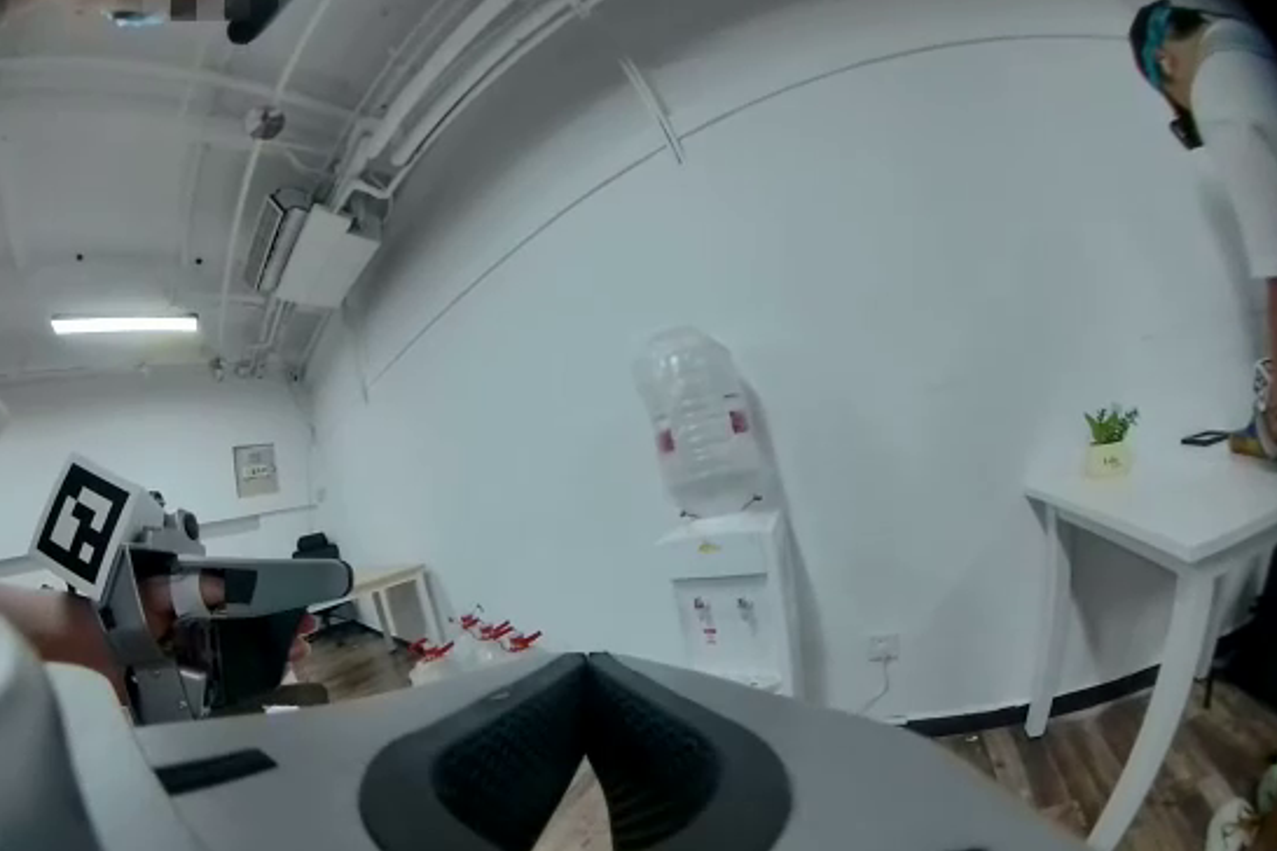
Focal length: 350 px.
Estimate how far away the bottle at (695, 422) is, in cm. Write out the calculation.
Physical size ≈ 24.7 cm
Edge pixels: (655, 433), (748, 408)
Size in the image = √((748 - 655)² + (433 - 408)²) = 96 px
Distance = focal length · physical size / size in the image = 350 · 24.7 / 96 = 90.1 cm
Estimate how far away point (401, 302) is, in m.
2.085
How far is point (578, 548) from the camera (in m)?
1.423
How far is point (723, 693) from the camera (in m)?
0.077
